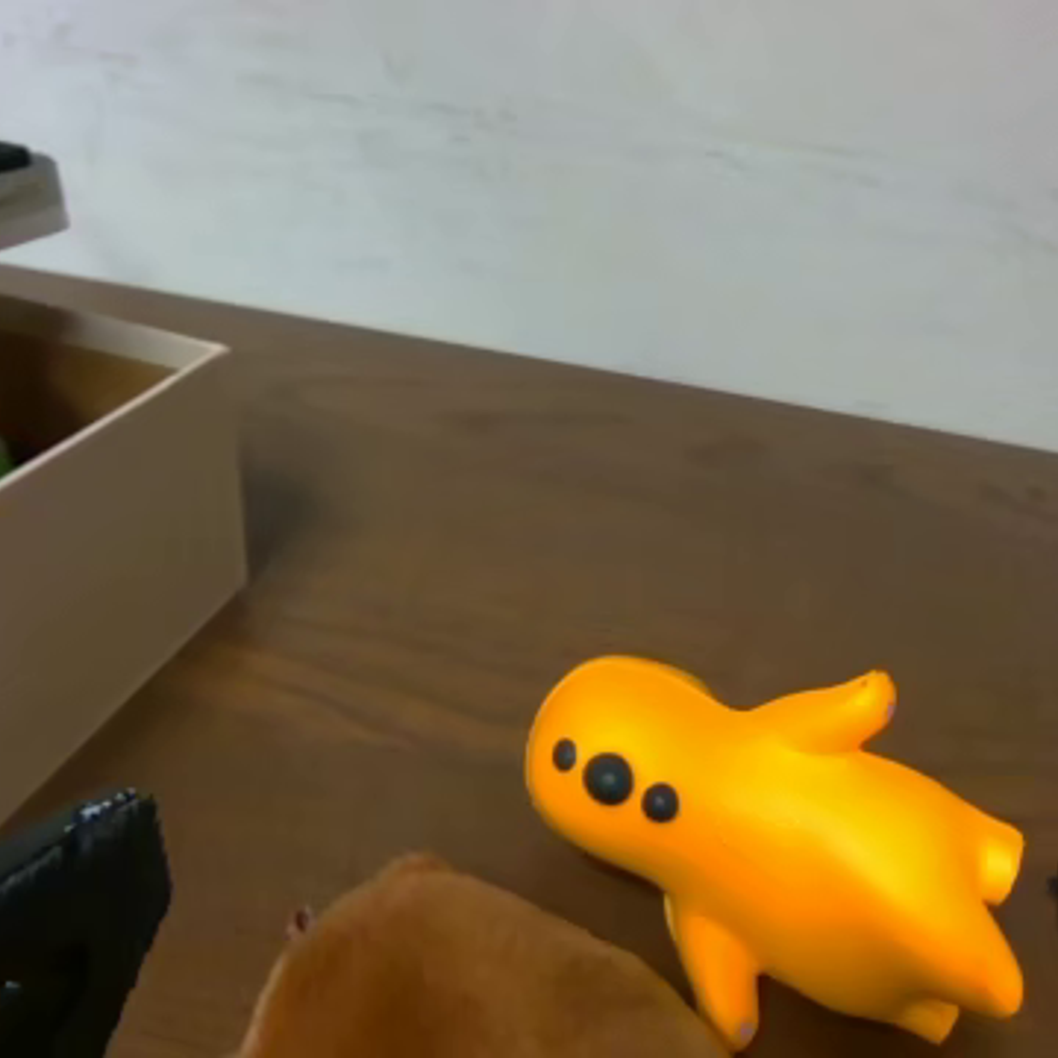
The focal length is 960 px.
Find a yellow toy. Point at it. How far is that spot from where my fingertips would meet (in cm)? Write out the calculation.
Where the fingertips would meet: at (600, 875), depth ≈ 9.5 cm
Yellow toy: at (824, 862), depth ≈ 23.5 cm
Forward = object depth - fingertip depth = 23.5 - 9.5 = 14.0 cm
Right of the fingertips ≈ 5.5 cm
Down from the fingertips ≈ 4.9 cm
Total distance = sqrt(forward^2 + right^2 + down^2) = sqrt(14.0^2 + 5.5^2 + 4.9^2) = 15.8 cm
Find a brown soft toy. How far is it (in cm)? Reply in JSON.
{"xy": [430, 971], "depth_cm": 19.5}
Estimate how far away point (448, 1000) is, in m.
0.19
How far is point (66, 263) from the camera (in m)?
0.63
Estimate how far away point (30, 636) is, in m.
0.27
